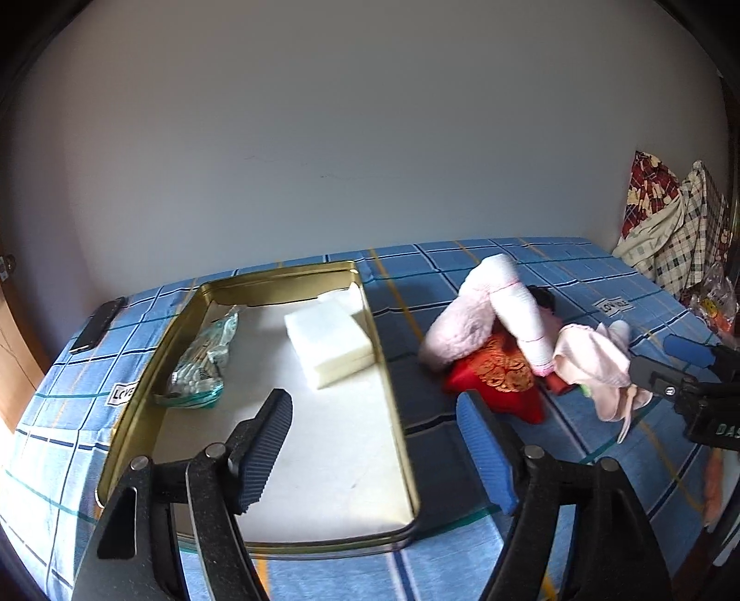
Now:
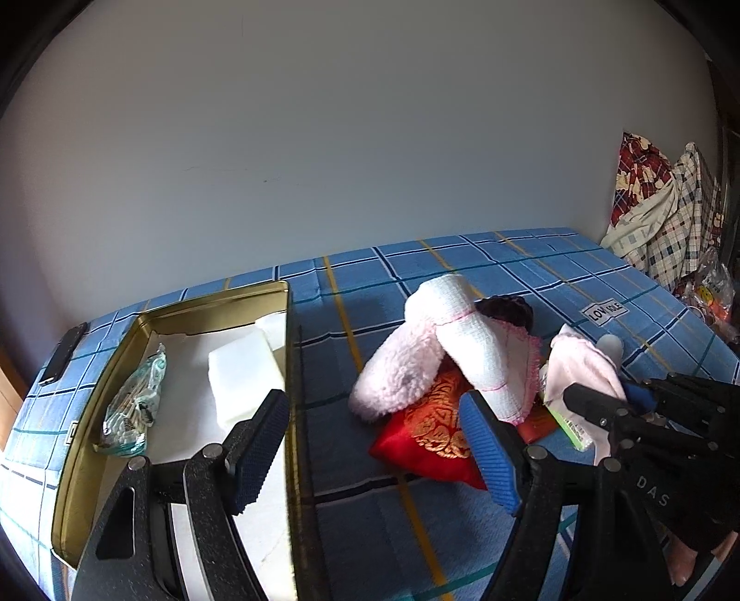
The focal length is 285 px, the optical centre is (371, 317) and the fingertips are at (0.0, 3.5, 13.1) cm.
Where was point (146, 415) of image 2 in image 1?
[216, 370]
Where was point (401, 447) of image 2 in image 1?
[468, 382]
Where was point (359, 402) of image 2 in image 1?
[430, 352]
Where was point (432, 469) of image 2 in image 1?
[493, 400]
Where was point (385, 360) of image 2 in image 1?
[455, 316]
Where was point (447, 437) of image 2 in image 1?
[502, 375]
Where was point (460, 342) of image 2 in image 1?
[511, 303]
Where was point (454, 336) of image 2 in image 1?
[506, 298]
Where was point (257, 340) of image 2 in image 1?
[333, 306]
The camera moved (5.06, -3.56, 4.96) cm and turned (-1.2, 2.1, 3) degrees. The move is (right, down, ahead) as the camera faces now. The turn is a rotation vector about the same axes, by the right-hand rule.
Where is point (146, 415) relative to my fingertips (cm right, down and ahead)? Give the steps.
Same point in image 1: (216, 370)
Lens distortion: too large to triangulate
Estimated depth ≈ 18.0 cm
Right of the camera ≈ -19.7 cm
Down from the camera ≈ 8.7 cm
Offset = (right, down, depth) − fingertips = (-19.7, 8.7, 18.0) − (0.0, 3.5, 13.1) = (-19.7, 5.2, 4.9) cm
Between the fingers? no
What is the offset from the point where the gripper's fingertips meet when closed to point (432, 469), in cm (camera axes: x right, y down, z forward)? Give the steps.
Same point in image 1: (493, 400)
Lens distortion: too large to triangulate
Estimated depth ≈ 14.5 cm
Right of the camera ≈ 3.6 cm
Down from the camera ≈ 8.8 cm
Offset = (right, down, depth) − fingertips = (3.6, 8.8, 14.5) − (0.0, 3.5, 13.1) = (3.6, 5.3, 1.4) cm
Between the fingers? no
